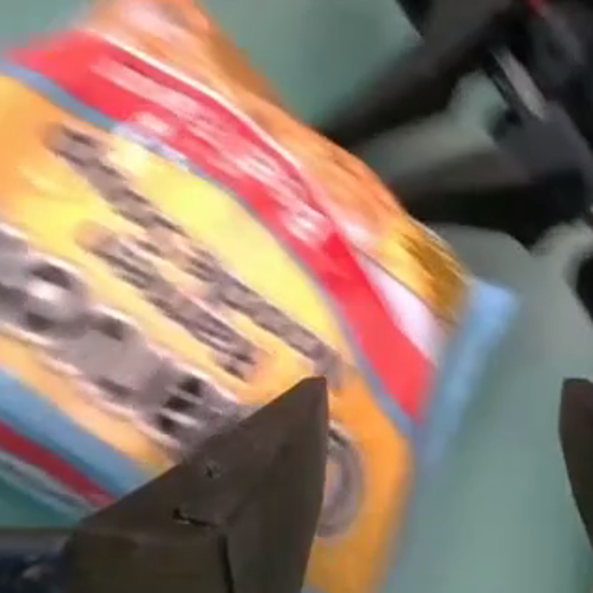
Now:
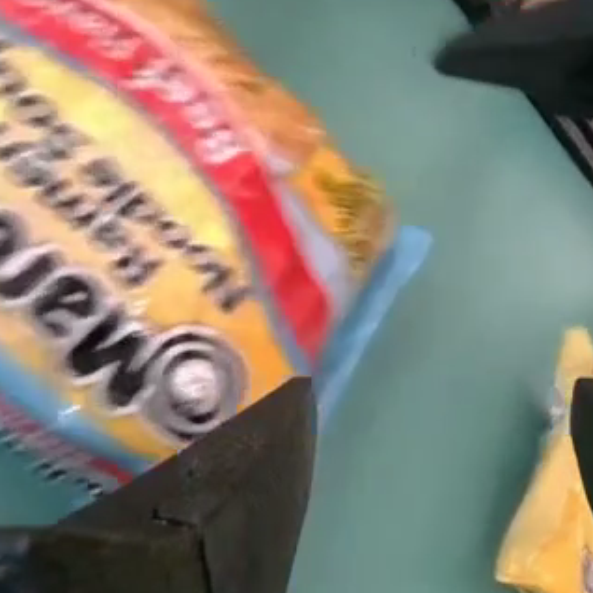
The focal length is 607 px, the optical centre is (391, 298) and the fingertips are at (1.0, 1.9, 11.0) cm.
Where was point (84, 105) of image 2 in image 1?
[181, 196]
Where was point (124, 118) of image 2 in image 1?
[219, 206]
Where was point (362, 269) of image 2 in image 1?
[452, 331]
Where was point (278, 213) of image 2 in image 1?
[370, 285]
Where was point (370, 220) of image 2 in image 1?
[454, 283]
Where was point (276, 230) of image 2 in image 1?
[370, 302]
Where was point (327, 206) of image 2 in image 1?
[414, 269]
